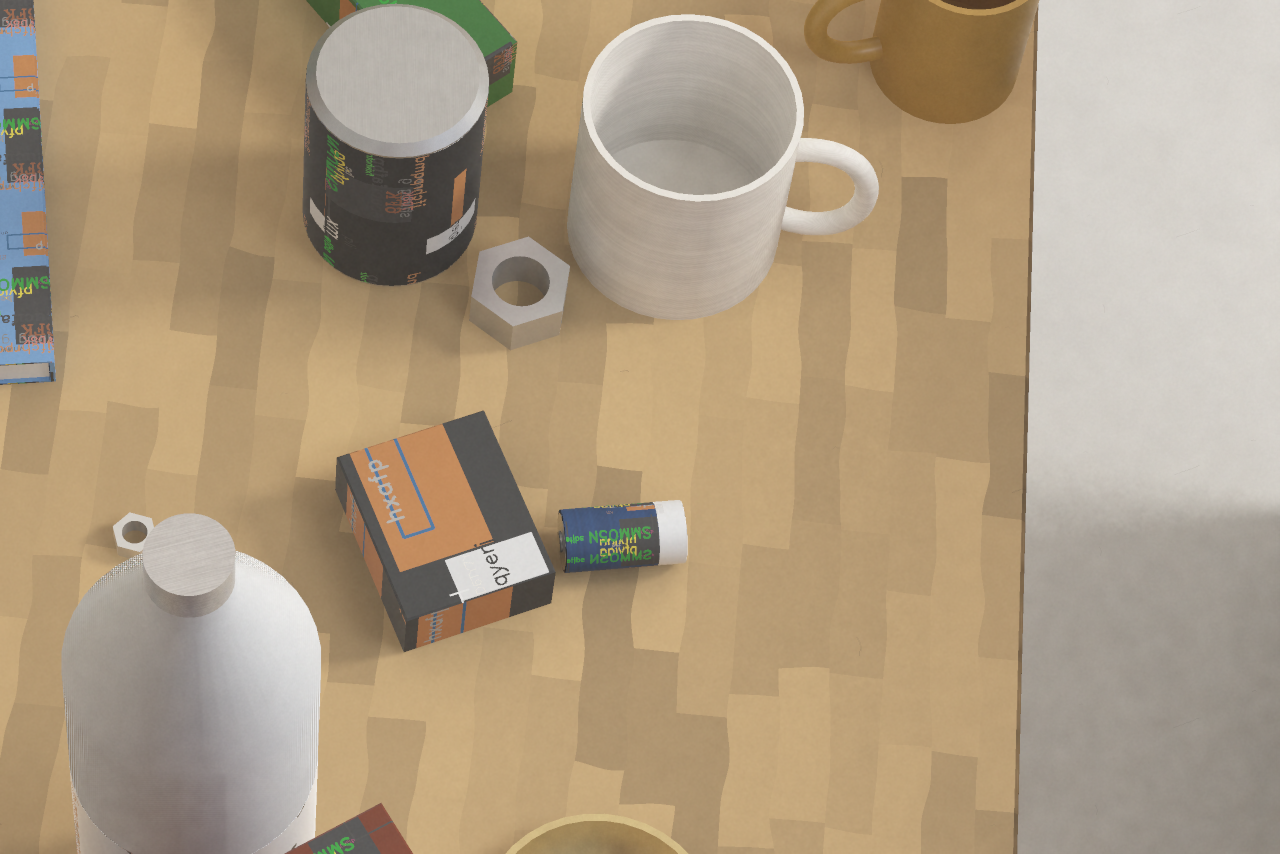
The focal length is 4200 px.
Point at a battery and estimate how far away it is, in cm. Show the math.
Location: (622, 536)
Endpoints: (557, 541), (686, 531)
Apparent size = sqrt((686 - 557)**2 + (541 - 531)**2) = 129 px
Real size ~ 5.3 cm
Distance = focal length * real size / apparent size = 4200 * 5.3 / 129 = 172.6 cm
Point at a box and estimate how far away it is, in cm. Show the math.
Location: (444, 530)
Endpoints: (405, 435), (484, 624)
Apparent size = sqrt((484 - 405)**2 + (624 - 435)**2) = 205 px
Real size ~ 8.4 cm
Distance = focal length * real size / apparent size = 4200 * 8.4 / 205 = 172.1 cm
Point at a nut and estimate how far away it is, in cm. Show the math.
Location: (529, 270)
Endpoints: (509, 349), (528, 237)
Apparent size = sqrt((528 - 509)**2 + (349 - 237)**2) = 114 px
Real size ~ 4.9 cm
Distance = focal length * real size / apparent size = 4200 * 4.9 / 114 = 180.5 cm
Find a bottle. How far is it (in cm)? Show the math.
Location: (192, 702)
Endpoints: (62, 683), (320, 683)
Apparent size = 320 - 62 = 258 px
Real size ~ 8.7 cm
Distance = focal length * real size / apparent size = 4200 * 8.7 / 258 = 141.6 cm
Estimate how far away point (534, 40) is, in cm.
184.0
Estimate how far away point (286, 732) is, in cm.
141.5
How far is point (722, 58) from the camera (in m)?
1.756
